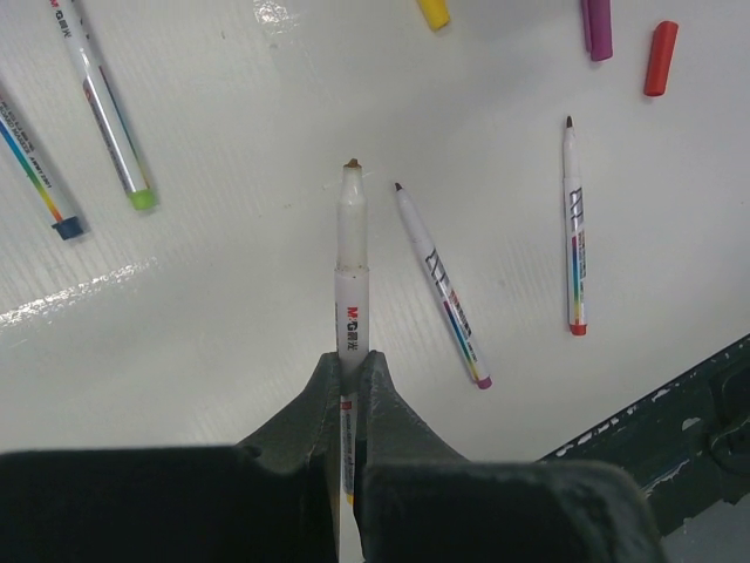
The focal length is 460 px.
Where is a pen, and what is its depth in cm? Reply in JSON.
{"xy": [423, 245], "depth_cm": 25.1}
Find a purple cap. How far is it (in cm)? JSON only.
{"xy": [600, 49], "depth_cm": 26.6}
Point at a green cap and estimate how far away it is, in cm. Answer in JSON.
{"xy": [144, 199], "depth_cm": 20.6}
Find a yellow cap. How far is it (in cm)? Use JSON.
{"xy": [438, 17], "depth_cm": 23.4}
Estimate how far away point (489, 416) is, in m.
0.29
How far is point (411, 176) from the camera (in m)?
0.25
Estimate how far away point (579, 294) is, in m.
0.28
